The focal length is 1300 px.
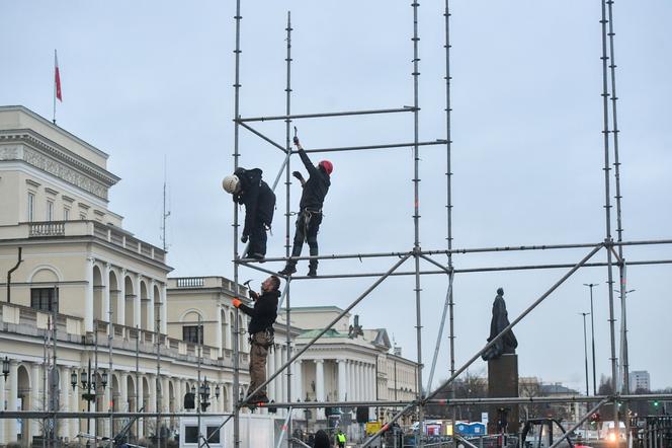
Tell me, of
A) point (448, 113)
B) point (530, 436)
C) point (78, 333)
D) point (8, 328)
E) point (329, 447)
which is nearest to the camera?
point (448, 113)

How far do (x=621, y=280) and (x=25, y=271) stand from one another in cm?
6225

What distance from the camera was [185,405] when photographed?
30.8 meters

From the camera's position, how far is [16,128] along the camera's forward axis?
76.9 m

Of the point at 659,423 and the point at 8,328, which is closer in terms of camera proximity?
the point at 659,423

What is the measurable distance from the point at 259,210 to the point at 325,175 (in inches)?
43.6

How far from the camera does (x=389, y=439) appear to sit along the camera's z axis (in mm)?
47312

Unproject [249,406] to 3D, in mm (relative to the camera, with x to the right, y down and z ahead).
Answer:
(-1227, 2590, 18500)

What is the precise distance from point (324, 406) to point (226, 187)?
3370 millimetres

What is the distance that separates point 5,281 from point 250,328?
196ft

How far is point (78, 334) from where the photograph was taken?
70312 millimetres

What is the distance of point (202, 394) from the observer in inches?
2665

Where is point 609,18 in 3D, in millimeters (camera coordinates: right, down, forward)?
(3701, -2771, 17641)

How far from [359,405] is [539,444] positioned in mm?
6629

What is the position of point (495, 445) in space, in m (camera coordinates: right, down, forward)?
(3.84, 5.33, 31.45)

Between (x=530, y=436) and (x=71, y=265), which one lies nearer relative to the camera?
(x=530, y=436)

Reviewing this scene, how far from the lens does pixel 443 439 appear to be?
3741 centimetres

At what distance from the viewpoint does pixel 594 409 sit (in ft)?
53.0

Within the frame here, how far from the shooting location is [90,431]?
65938 millimetres

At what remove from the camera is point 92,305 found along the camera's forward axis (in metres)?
75.6

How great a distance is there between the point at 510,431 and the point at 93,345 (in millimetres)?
41372

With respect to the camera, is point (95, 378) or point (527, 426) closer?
point (527, 426)

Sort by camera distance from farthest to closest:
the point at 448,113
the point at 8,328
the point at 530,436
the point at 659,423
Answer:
the point at 8,328
the point at 530,436
the point at 659,423
the point at 448,113
